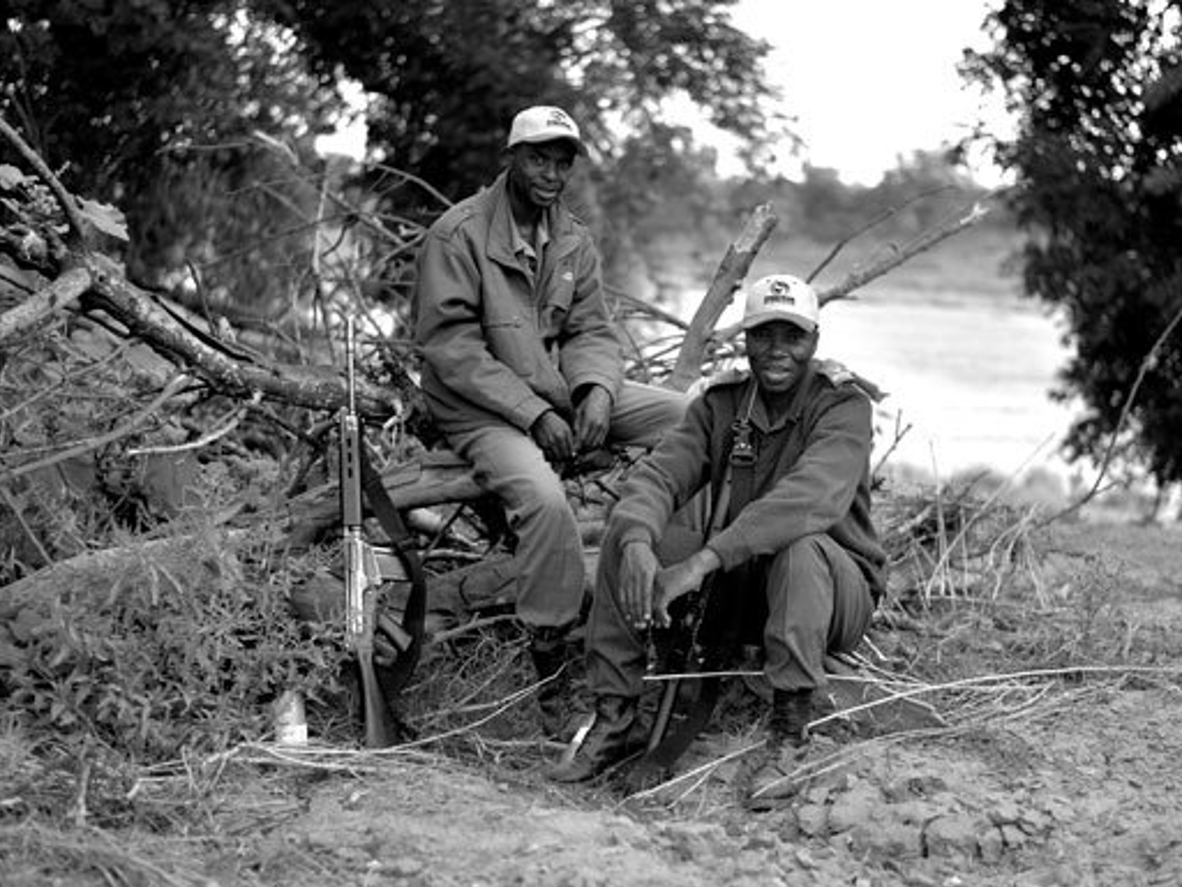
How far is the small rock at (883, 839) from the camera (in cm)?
455.9
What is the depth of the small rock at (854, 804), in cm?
467.6
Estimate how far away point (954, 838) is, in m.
4.547
